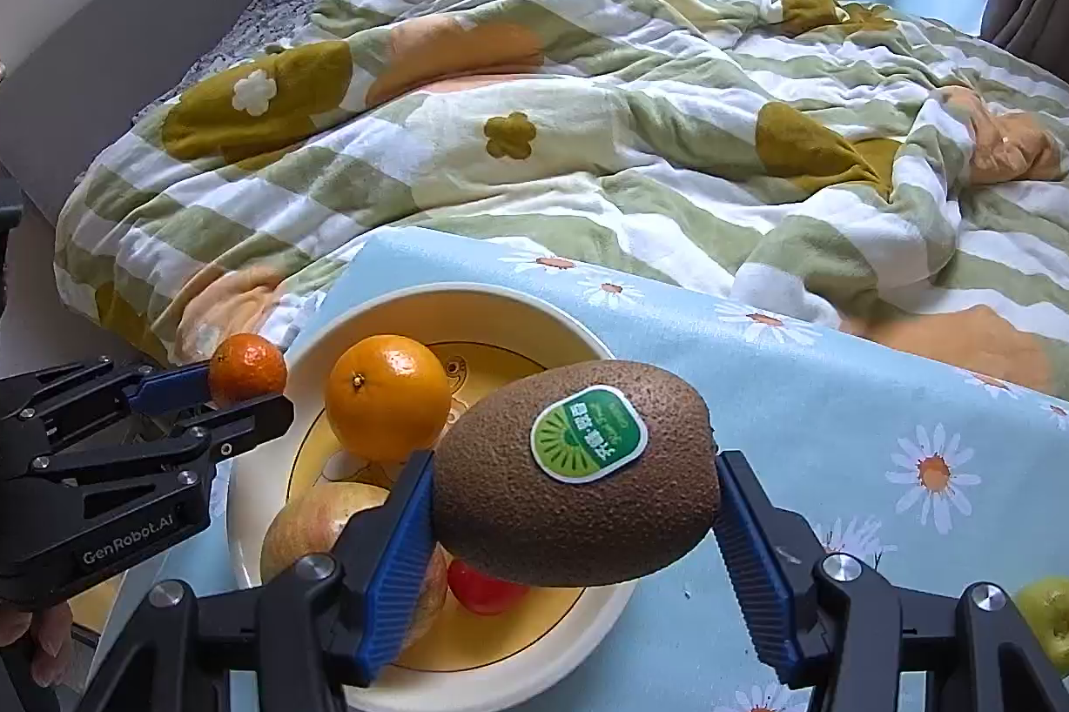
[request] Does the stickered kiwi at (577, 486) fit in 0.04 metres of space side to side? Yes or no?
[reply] no
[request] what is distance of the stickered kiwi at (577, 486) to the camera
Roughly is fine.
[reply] Close to 9 centimetres.
